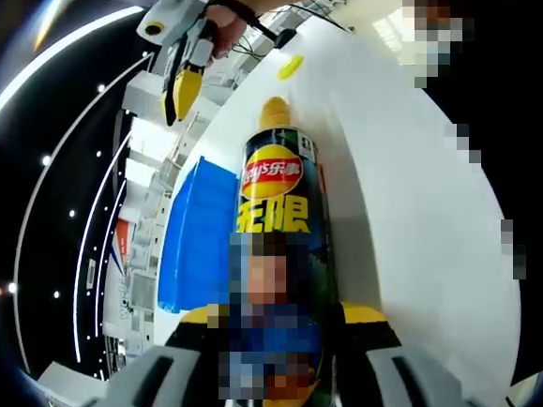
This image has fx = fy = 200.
Which of the yellow lid @ x=290, y=66 and point x=425, y=130 is at the front, depth-wise?
A) the yellow lid @ x=290, y=66
B) point x=425, y=130
B
What is the distance between the camera and point x=271, y=158?
A) 69 millimetres
B) 133 millimetres
B
How far is the yellow lid @ x=290, y=66 to point x=278, y=191?
A) 355 millimetres
B) 174 millimetres
C) 725 millimetres
D) 85 millimetres
A
Which is nearer to the camera, would you say: point x=304, y=120 or point x=120, y=198?
A) point x=120, y=198
B) point x=304, y=120
B
Find the depth of point x=169, y=296.
A) 156 millimetres
B) 298 millimetres
B
